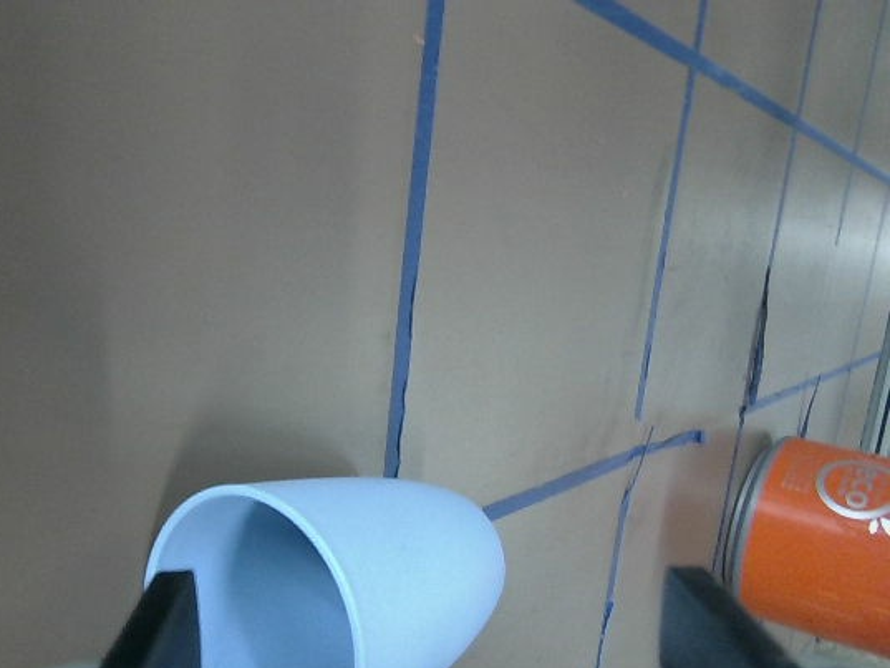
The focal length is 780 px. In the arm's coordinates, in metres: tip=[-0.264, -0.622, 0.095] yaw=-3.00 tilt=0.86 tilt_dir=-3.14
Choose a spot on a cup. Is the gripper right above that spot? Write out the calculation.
Cup: pixel (347, 589)
Going straight down, the gripper lands at: (229, 495)
Error right in the image: about 0.004 m
Error up in the image: about -0.015 m
Image right, in the arm's axes = (cos(yaw), sin(yaw)) = (cos(-3.00), sin(-3.00)) = (-0.990, -0.141)
Image up, in the arm's axes = (-sin(yaw), cos(yaw)) = (0.141, -0.990)
Move = error right * image right + error up * image up = 0.004 * (-0.990, -0.141) + (-0.015) * (0.141, -0.990) = (-0.006, 0.014) m
New position = tip + move = (-0.264, -0.622) + (-0.006, 0.014) = (-0.270, -0.608) m
Length of the move = sqrt((-0.006)^2 + 0.014^2) = 0.015 m
Lined up (within 0.02 m)? 0.015 < 0.02, so yes
